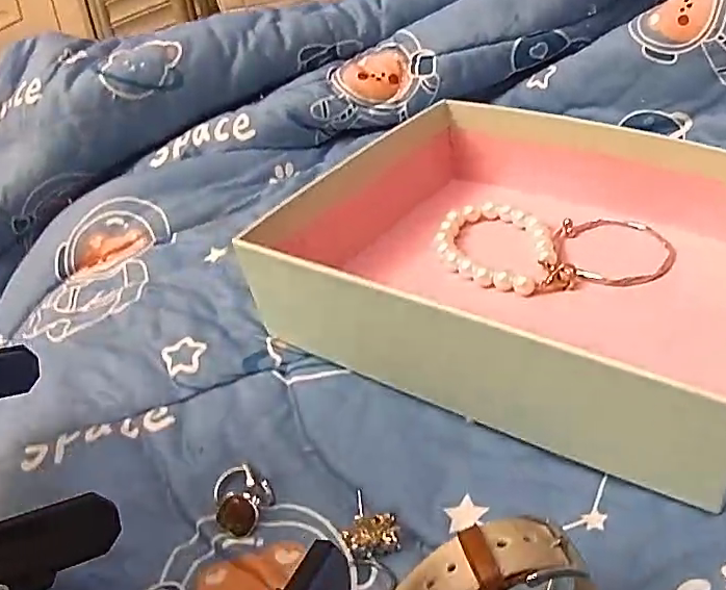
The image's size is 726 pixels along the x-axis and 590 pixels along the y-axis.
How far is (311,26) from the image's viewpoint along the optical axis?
1.330ft

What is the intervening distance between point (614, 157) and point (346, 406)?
16.9cm

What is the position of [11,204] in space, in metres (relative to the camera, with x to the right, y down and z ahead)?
(-0.243, -0.066, 0.386)

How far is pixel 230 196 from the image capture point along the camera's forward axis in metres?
0.372

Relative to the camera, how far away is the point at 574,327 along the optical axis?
24.2 cm

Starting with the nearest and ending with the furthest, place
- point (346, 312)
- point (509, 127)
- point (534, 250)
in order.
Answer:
point (346, 312) < point (534, 250) < point (509, 127)

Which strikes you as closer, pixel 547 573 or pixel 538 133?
pixel 547 573

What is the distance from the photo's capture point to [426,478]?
0.201 meters

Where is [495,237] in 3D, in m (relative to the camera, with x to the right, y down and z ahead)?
(0.063, -0.028, 0.301)

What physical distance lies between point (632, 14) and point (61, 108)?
37.4 centimetres

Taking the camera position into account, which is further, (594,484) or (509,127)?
(509,127)

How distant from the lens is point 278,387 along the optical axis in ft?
0.826

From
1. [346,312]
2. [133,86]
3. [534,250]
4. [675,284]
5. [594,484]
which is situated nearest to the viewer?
[594,484]

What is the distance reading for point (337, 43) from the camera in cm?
41.5

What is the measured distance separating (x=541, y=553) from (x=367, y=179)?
0.216 m

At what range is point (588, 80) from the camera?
0.362 m

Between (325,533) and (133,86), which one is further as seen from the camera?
(133,86)

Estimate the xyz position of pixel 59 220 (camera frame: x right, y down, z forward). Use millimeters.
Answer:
(-198, -52, 379)

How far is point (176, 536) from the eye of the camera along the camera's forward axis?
0.665 ft

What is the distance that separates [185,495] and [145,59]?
291 mm

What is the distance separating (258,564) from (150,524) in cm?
4.8

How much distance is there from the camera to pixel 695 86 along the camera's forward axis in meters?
0.323

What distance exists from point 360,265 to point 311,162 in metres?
0.121
